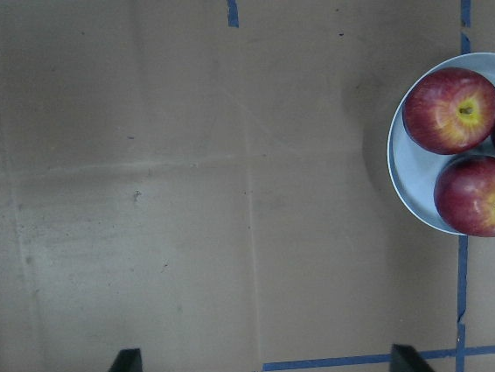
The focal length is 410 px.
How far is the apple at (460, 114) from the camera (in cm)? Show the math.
True size ≈ 7.7 cm
Edge pixels: (410, 91), (491, 129)
Size in pixels = √((491 - 410)² + (129 - 91)²) = 89 px
Distance = focal length × true size / size in pixels = 410 × 7.7 / 89 = 35.5 cm
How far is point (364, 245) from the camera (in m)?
0.448
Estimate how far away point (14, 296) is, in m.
0.453
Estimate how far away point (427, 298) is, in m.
0.459
